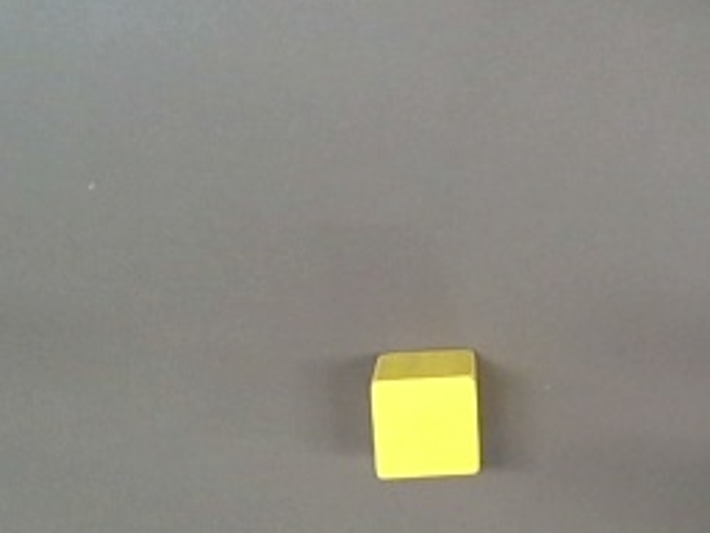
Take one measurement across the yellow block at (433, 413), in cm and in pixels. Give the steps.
Actual span ≈ 5.0 cm
Edges: (372, 416), (478, 411)
Span in pixels = √((478 - 372)² + (416 - 411)²) = 106 px
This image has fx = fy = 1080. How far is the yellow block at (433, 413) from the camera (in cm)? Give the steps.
Depth = focal length · actual span / span in pixels = 1080 · 5.0 / 106 = 50.9 cm
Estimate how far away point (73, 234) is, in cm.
53.8
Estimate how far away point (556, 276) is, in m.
0.544
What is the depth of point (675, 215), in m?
0.539
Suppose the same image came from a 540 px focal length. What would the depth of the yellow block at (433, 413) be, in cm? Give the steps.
Depth = focal length · actual span / span in pixels = 540 · 5.0 / 106 = 25.5 cm
